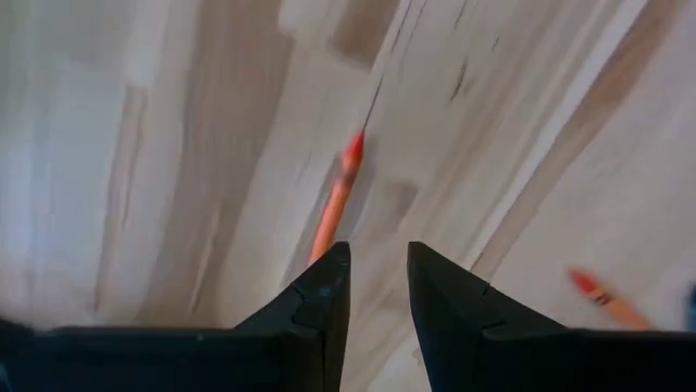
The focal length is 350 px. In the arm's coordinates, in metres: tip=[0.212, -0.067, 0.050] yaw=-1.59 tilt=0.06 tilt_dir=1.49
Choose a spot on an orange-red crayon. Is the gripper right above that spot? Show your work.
Orange-red crayon: at (334, 201)
Where the gripper would land: (380, 192)
Gap right in the picture ~ -0.022 m
Gap up in the picture ~ -0.005 m
Picture right, in the arm's axes = (cos(yaw), sin(yaw)) = (cos(-1.59), sin(-1.59)) = (-0.019, -1.000)
Picture up, in the arm's axes = (-sin(yaw), cos(yaw)) = (1.000, -0.019)
Move = gap right * picture right + gap up * picture up = -0.022 * (-0.019, -1.000) + (-0.005) * (1.000, -0.019) = (-0.005, 0.022) m
New position = tip + move = (0.212, -0.067) + (-0.005, 0.022) = (0.207, -0.045) m
Distance to move = sqrt((-0.005)**2 + 0.022**2) = 0.023 m
Lined up (within 0.02 m)? 0.023 >= 0.02, so no
